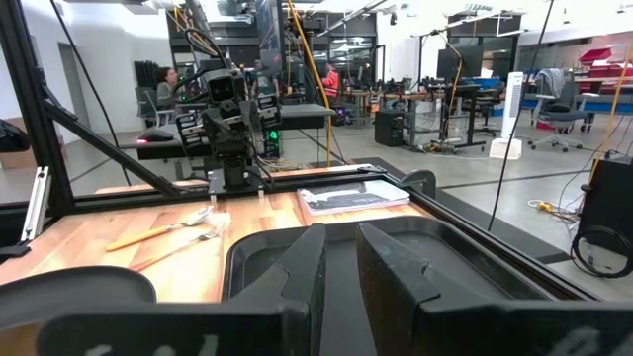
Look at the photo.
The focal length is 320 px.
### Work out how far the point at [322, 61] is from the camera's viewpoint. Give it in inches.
209.9 in

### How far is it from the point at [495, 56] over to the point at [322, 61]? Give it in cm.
286.6 cm

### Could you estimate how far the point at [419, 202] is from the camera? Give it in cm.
66.8 cm

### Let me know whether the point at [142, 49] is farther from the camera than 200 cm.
yes

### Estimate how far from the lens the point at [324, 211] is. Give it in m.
0.642 m

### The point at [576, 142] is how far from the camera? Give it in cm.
439.1 cm

